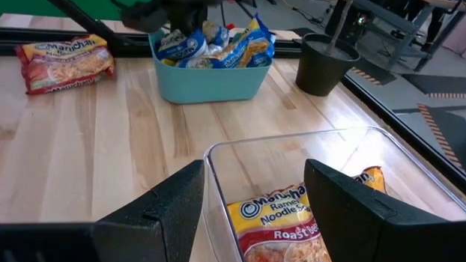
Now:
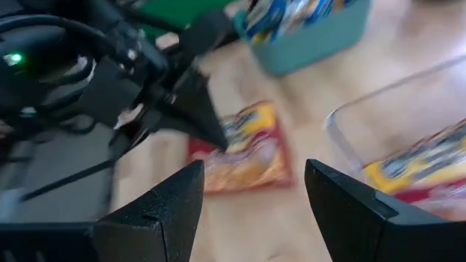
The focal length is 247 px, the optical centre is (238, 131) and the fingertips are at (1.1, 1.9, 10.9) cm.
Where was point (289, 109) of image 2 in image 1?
[174, 137]
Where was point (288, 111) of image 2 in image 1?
[172, 139]
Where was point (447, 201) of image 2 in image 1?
[283, 242]
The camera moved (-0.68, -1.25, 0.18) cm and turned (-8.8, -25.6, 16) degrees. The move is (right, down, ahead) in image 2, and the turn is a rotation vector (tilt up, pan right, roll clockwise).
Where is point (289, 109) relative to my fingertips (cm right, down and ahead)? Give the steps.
In image 1: (174, 137)
Lens distortion: small
With the camera's turn undone = (174, 137) rotated by (8.8, 25.6, -16) degrees = (284, 101)
Shift in y = 101 - 109 = -8 px, too small to triangulate
Estimated depth ≈ 35.9 cm
Right of the camera = (x - centre x) · depth / focal length = (289 - 238) · 35.9 / 247 = 7.4 cm
Down from the camera = (y - centre y) · depth / focal length = (109 - 131) · 35.9 / 247 = -3.2 cm
Offset = (right, down, depth) - fingertips = (7.4, -3.2, 35.9) - (1.1, 1.9, 10.9) = (6.3, -5.1, 25.0) cm
Would the fingertips close on that exact spot? no
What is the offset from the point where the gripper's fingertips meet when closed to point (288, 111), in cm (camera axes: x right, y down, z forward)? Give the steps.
In image 1: (172, 139)
Lens distortion: small
With the camera's turn undone = (172, 139) rotated by (8.8, 25.6, -16) degrees = (282, 103)
Shift in y = 103 - 111 = -8 px, too small to triangulate
Estimated depth ≈ 35.7 cm
Right of the camera = (x - centre x) · depth / focal length = (288 - 238) · 35.7 / 247 = 7.2 cm
Down from the camera = (y - centre y) · depth / focal length = (111 - 131) · 35.7 / 247 = -2.9 cm
Offset = (right, down, depth) - fingertips = (7.2, -2.9, 35.7) - (1.1, 1.9, 10.9) = (6.1, -4.8, 24.8) cm
Would the fingertips close on that exact spot? no
